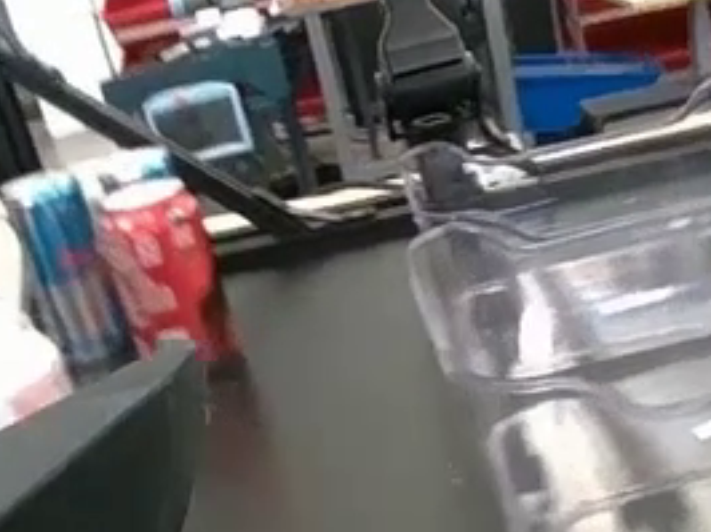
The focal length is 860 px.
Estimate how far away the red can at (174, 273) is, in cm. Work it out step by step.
Actual span ≈ 6.4 cm
Opposite edges: (119, 290), (216, 261)
Span in pixels = sqrt((216 - 119)^2 + (290 - 261)^2) = 101 px
Distance from the camera = focal length * actual span / span in pixels = 860 * 6.4 / 101 = 54.5 cm
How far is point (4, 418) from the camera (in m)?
0.346
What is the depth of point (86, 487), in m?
0.075
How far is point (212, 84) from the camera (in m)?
2.728
